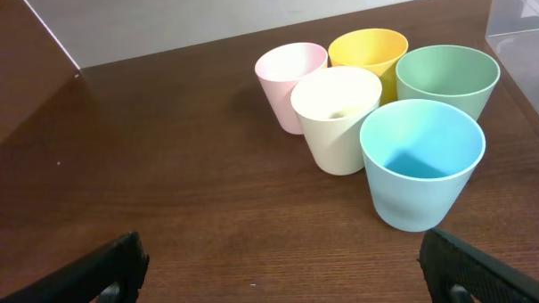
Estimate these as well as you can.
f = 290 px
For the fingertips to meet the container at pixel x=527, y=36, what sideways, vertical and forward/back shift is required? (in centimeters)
24.9 to the right, 4.0 up and 24.4 forward
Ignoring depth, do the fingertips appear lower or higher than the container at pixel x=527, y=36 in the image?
lower
